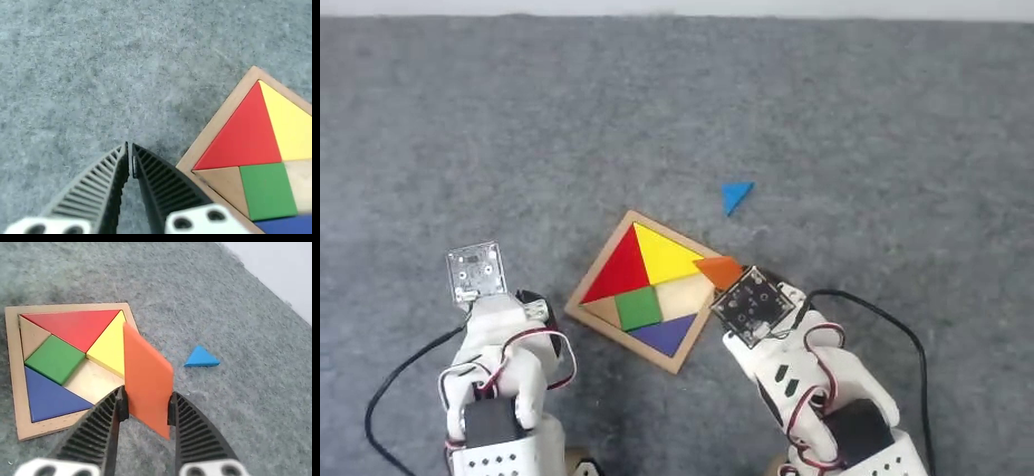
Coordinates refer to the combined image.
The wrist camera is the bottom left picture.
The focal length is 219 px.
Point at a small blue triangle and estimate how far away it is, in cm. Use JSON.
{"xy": [201, 357], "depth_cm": 25.5}
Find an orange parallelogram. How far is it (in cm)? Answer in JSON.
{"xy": [146, 385], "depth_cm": 12.9}
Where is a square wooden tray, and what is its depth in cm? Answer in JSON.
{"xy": [12, 373], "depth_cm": 18.9}
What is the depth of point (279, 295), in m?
0.407
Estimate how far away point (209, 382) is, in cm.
24.9
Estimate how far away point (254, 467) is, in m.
0.216
